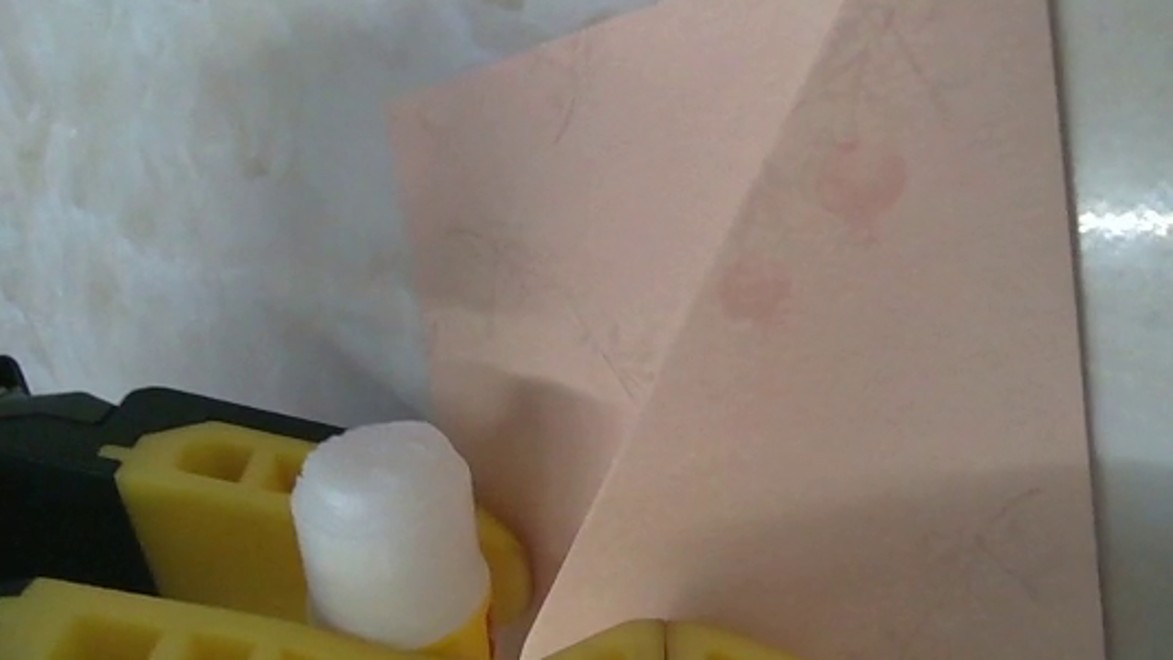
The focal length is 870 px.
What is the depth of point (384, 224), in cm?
16.2
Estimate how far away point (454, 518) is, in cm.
11.4
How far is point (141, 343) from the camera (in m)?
0.246
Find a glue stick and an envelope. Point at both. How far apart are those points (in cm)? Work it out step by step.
Glue stick: at (380, 501), depth ≈ 10.8 cm
Envelope: at (746, 266), depth ≈ 10.8 cm
Offset across the image ≈ 5.4 cm
Depth offset = 10.8 − 10.8 = 0.0 cm
Total distance = √(offset across the image² + depth offset²) = √(5.4² + 0.0²) = 5.4 cm
